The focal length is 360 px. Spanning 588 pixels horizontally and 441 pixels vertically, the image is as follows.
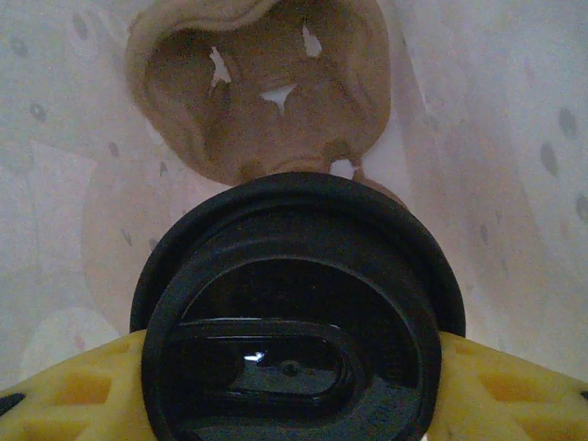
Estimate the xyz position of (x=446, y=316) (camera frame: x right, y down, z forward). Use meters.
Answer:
(0.039, 0.026, 0.093)

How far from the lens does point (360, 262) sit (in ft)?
0.238

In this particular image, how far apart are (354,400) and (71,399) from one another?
0.058m

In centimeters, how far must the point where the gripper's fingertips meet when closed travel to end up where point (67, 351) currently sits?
23.4

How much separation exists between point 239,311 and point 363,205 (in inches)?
1.48

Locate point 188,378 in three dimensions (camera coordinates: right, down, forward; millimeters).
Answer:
(-25, 37, 81)

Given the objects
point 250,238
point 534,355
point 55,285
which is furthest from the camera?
point 55,285

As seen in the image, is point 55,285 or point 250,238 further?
point 55,285

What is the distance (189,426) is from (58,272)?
209mm

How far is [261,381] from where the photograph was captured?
3.25 inches

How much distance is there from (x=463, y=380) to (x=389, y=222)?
0.037 m

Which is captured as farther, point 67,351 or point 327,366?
point 67,351

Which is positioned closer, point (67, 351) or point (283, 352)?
point (283, 352)

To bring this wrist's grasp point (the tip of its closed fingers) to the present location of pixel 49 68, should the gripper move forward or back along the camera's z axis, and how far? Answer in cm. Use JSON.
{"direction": "forward", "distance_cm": 11.9}

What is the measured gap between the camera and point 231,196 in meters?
0.087

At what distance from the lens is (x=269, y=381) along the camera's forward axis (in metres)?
0.083

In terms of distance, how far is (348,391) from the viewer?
0.082m

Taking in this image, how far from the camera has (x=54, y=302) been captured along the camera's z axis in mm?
244

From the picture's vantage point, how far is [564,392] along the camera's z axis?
6.5 centimetres

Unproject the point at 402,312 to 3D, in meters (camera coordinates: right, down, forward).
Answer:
(0.022, 0.020, 0.074)

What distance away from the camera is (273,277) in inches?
3.05

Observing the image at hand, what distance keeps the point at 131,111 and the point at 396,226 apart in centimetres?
18.7

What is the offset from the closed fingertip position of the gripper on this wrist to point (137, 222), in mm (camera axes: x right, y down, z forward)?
(-101, -32, 130)

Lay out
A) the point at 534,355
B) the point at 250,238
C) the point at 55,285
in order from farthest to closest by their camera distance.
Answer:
1. the point at 55,285
2. the point at 534,355
3. the point at 250,238

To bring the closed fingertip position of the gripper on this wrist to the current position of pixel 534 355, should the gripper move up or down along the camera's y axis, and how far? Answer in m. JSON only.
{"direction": "down", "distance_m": 0.042}

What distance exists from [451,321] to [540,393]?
0.027 m

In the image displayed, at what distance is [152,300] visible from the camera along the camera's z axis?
94 mm
